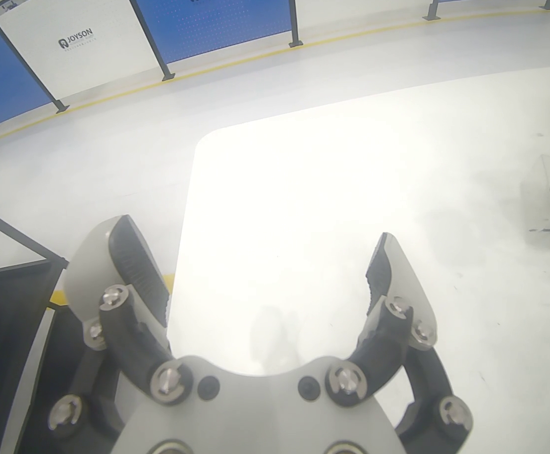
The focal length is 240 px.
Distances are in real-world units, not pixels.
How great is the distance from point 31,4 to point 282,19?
8.053ft

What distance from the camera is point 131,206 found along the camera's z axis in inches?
58.97

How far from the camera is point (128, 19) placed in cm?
213.5

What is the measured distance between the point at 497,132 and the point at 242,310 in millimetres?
434

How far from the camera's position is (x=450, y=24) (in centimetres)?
223.8

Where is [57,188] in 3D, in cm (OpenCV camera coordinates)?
(-178.8, -31.8, 178.4)

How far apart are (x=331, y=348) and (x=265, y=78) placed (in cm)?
248.2

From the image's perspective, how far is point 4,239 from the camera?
1.540m

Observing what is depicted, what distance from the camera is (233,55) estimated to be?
8.431 feet

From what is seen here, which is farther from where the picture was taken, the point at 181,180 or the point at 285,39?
the point at 285,39

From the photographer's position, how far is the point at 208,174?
401 mm

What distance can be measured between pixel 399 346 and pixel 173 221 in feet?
4.722

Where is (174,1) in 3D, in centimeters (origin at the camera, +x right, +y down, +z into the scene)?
(-96.7, -218.2, 209.3)

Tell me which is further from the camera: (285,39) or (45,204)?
(285,39)

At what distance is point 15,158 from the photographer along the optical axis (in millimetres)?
2300

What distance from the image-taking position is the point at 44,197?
68.72 inches

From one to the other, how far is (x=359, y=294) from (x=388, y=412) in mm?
97

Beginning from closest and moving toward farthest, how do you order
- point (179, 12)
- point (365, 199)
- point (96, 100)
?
point (365, 199) < point (179, 12) < point (96, 100)

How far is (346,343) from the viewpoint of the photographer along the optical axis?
21.9 centimetres

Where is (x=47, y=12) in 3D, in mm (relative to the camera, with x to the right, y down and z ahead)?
(-2213, -2091, 1909)

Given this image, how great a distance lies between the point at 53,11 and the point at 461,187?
3.536 metres

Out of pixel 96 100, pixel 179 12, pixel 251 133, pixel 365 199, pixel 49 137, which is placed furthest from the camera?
pixel 96 100

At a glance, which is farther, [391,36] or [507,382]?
[391,36]
